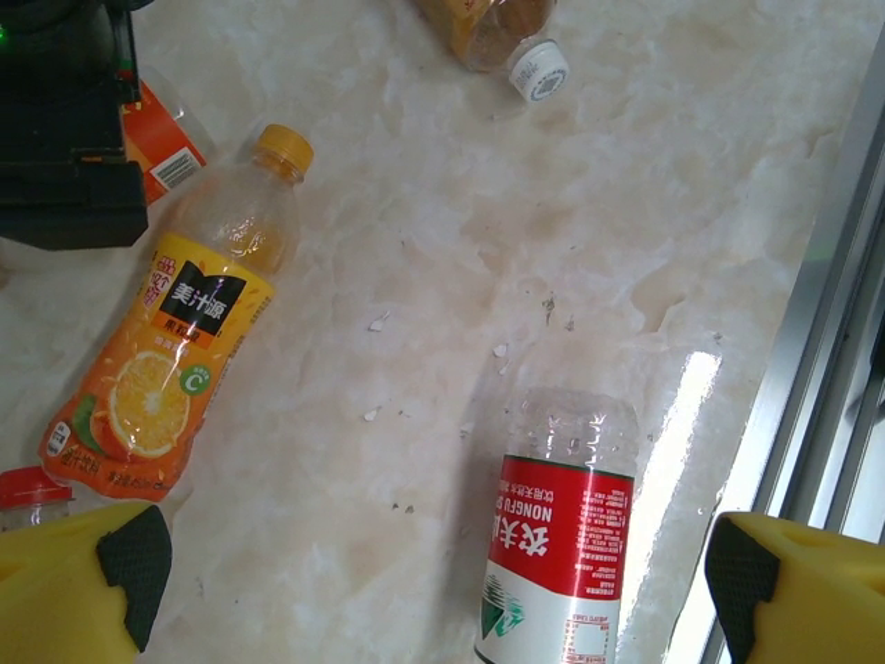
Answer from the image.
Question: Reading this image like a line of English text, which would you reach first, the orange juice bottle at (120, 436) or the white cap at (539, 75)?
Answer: the orange juice bottle

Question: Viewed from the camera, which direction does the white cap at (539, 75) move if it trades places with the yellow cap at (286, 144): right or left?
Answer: left

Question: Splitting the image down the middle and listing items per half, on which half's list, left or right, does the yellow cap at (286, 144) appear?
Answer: left

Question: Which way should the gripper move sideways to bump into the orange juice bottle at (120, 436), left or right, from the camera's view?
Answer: left

